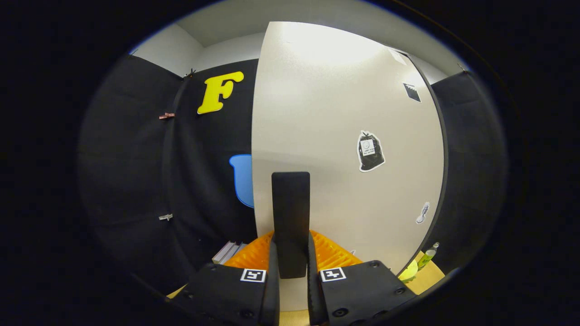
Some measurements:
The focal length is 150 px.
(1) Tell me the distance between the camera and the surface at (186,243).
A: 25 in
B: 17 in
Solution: A
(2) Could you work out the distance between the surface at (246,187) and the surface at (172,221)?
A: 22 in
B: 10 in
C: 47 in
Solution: A
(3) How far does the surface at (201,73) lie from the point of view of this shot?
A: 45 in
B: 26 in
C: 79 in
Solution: B
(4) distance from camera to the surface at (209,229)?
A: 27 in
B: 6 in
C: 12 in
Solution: A
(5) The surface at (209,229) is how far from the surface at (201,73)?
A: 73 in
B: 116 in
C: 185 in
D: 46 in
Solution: D
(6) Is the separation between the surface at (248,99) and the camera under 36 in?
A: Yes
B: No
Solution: A
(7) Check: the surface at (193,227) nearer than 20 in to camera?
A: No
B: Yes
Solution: A
